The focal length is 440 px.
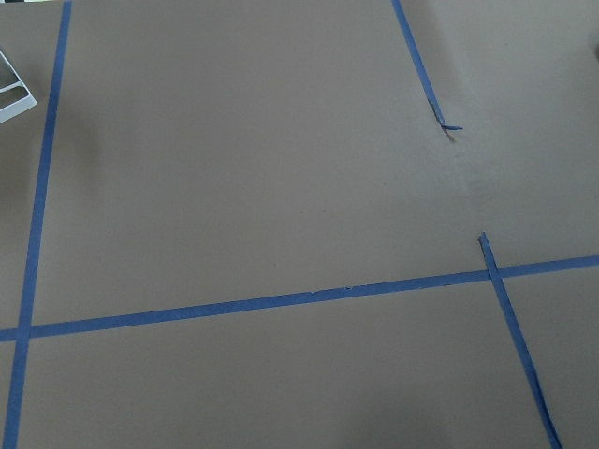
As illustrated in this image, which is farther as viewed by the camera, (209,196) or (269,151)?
(269,151)

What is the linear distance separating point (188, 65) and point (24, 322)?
11.97 inches

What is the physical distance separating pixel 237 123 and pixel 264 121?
2.8 cm

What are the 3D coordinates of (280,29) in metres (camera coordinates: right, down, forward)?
(-0.023, -0.233, 0.513)

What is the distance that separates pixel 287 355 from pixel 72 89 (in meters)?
0.354

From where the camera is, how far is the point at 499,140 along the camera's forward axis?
0.461 m

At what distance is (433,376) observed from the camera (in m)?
0.351

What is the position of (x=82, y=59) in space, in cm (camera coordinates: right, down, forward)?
(-23.7, -18.3, 47.4)

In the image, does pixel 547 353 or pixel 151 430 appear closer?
pixel 151 430

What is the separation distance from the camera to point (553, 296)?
0.388 meters

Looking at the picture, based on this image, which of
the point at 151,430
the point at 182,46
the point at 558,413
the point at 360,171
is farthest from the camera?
the point at 182,46

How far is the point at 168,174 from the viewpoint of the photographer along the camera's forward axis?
0.418m

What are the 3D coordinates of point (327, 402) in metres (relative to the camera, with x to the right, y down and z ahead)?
(0.021, 0.136, 0.338)

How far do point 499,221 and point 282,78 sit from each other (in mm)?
271

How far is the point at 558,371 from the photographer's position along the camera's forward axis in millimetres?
358

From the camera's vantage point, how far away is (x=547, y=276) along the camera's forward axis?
0.396 metres

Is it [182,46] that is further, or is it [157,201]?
[182,46]

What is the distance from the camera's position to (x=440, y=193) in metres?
0.428

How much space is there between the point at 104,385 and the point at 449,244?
31.5 centimetres

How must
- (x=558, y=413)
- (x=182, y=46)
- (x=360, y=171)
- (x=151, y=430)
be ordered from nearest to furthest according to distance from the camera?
1. (x=151, y=430)
2. (x=558, y=413)
3. (x=360, y=171)
4. (x=182, y=46)

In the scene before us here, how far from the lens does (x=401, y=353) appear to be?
358 mm

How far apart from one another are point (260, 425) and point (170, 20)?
449mm

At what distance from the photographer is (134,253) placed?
0.381 meters
